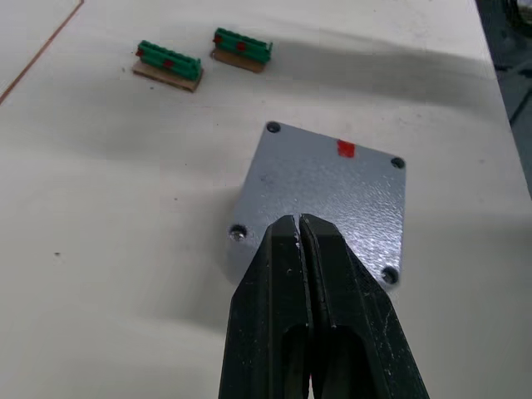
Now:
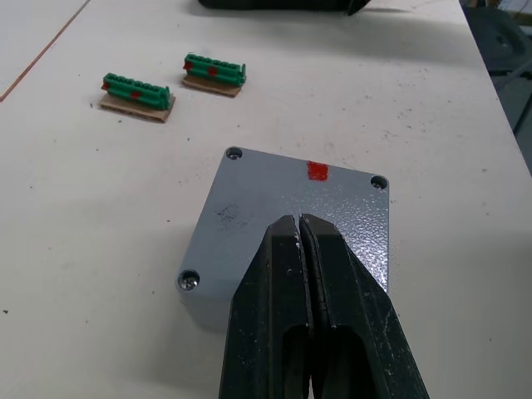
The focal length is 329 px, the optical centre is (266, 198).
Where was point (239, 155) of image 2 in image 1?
[278, 129]
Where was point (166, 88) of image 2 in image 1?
[198, 60]
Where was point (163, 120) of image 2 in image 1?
[192, 90]
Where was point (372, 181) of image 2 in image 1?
[392, 162]
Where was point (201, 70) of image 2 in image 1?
[230, 44]
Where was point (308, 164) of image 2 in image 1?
[338, 142]
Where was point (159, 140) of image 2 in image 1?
[189, 109]
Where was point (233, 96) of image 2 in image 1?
[258, 73]
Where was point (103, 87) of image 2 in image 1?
[137, 54]
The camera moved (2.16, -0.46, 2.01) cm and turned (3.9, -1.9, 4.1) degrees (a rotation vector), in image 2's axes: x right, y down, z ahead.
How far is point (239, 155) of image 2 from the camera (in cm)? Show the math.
Same point in image 1: (278, 129)
Lens distortion: small
Corrected for the turn = (278, 129) rotated by (-3.9, 1.9, -4.1) degrees = (285, 151)
Disparity in x = 285 - 239 = 46 px
Pixels from centre = 285 - 266 = 19 px
Depth = (focal length * move right - pixels from centre * move ahead) / disparity = (329 * 2.16 - 19 * 2.01) / 46 = (710.64 - 38.19) / 46 = 672.45 / 46 = 14.6 cm
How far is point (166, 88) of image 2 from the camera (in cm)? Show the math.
Same point in image 1: (198, 60)
Lens distortion: small
Corrected for the turn = (198, 60) rotated by (-3.9, 1.9, -4.1) degrees = (202, 91)
Disparity in x = 202 - 166 = 36 px
Pixels from centre = 202 - 266 = -64 px
Depth = (focal length * move right - pixels from centre * move ahead) / disparity = (329 * 2.16 - (-64) * 2.01) / 36 = (710.64 - (-128.64)) / 36 = 839.28 / 36 = 23.3 cm
